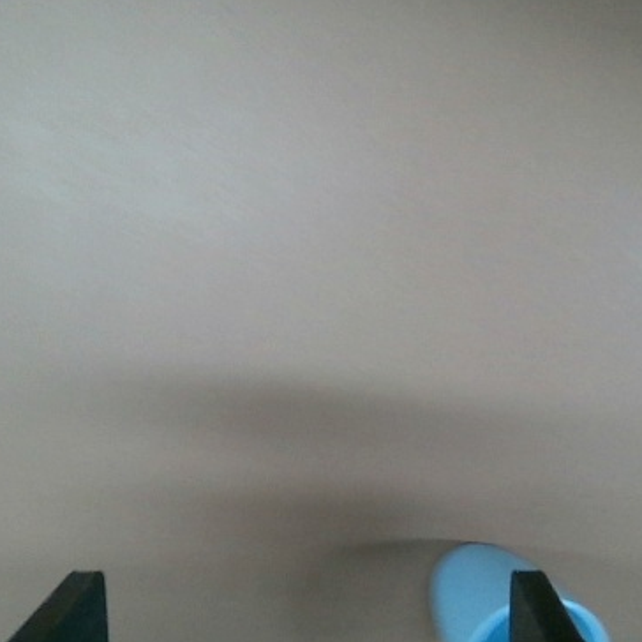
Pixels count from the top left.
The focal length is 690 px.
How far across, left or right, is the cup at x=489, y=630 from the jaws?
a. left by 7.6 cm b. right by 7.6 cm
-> b
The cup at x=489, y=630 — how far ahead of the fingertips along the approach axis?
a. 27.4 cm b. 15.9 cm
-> b
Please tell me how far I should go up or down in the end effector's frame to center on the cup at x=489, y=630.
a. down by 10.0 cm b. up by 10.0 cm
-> a
